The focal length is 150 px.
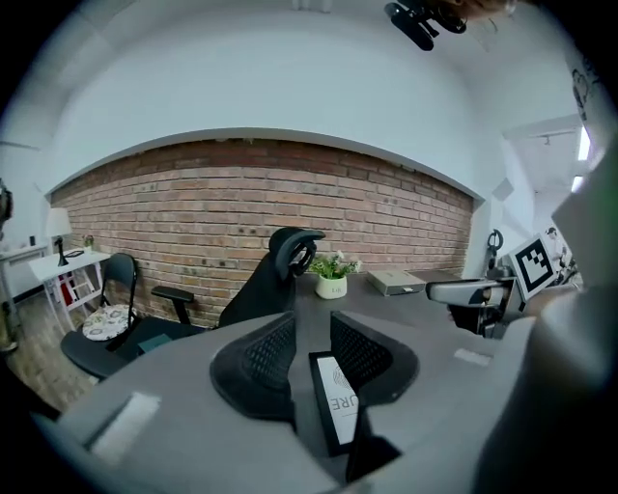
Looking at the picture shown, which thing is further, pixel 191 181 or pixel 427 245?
pixel 427 245

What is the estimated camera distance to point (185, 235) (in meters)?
0.625

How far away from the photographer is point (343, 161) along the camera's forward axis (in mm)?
699

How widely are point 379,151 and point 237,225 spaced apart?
788 mm

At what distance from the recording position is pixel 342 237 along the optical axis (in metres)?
0.767

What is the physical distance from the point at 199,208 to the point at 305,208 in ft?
1.778

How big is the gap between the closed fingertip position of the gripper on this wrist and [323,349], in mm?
261

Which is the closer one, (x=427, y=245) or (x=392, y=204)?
(x=392, y=204)

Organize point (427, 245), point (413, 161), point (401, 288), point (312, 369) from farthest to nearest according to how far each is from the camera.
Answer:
point (427, 245), point (413, 161), point (401, 288), point (312, 369)

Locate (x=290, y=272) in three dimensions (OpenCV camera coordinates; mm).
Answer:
(-59, 79, 398)

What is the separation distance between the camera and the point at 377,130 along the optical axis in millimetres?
558

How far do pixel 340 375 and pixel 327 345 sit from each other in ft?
0.285

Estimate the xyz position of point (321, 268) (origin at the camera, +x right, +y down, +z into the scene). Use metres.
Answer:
(0.037, 0.093, 0.551)

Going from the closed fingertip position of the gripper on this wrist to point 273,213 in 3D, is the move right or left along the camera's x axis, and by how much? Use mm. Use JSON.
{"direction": "left", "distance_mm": 190}

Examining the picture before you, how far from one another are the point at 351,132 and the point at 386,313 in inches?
29.37

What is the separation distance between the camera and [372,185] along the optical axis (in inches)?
29.40

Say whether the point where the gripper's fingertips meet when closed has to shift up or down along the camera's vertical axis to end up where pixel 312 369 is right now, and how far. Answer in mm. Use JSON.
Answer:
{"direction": "down", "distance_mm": 188}

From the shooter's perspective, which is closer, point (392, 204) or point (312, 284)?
point (312, 284)

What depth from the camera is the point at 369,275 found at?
700 millimetres

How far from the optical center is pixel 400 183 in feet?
2.540

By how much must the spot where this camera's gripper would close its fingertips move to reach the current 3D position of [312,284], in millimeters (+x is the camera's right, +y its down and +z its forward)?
(-3, 127, 536)

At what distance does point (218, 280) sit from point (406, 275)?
98.5cm

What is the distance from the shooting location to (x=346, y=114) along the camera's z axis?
0.525 m

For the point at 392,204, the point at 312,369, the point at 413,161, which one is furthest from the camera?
the point at 392,204

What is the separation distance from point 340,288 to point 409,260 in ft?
2.184

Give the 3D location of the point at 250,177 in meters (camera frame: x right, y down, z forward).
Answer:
(-0.293, -0.327, 0.641)

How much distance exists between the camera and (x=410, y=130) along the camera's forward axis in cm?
58.1
